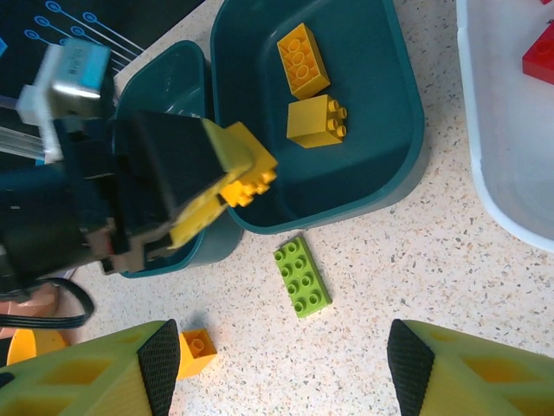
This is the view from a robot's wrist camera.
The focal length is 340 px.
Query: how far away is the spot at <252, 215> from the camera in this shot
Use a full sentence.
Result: The estimated depth of the spot at <252, 215> from the camera is 28.1 centimetres.
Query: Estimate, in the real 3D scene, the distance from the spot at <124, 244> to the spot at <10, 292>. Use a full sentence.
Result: The distance of the spot at <124, 244> from the spot at <10, 292> is about 5.3 centimetres.
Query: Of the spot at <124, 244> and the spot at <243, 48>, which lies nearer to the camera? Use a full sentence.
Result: Between the spot at <124, 244> and the spot at <243, 48>, the one closer to the camera is the spot at <124, 244>.
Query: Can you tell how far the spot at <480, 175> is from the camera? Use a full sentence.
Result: Relative to the camera, the spot at <480, 175> sits at a depth of 17.3 centimetres.
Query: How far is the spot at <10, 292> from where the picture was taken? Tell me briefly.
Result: The depth at the spot at <10, 292> is 15.6 centimetres.
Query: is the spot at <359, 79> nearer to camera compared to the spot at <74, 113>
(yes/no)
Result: No
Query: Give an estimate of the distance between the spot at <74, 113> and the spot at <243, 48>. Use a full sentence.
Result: The distance from the spot at <74, 113> to the spot at <243, 48> is 20.9 centimetres.
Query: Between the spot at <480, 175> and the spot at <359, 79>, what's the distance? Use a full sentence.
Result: The spot at <359, 79> lies at a distance from the spot at <480, 175> of about 16.0 centimetres.
